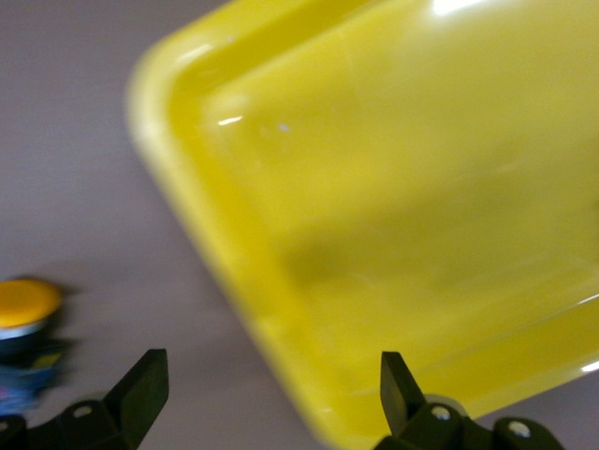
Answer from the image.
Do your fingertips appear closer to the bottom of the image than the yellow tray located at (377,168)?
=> yes
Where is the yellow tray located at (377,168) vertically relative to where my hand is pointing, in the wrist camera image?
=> up by 3.4 inches
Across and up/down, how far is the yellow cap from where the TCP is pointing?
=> left by 5.8 inches and up by 0.5 inches
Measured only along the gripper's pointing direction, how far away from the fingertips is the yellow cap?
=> 1.9 inches
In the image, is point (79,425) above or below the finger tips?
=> below
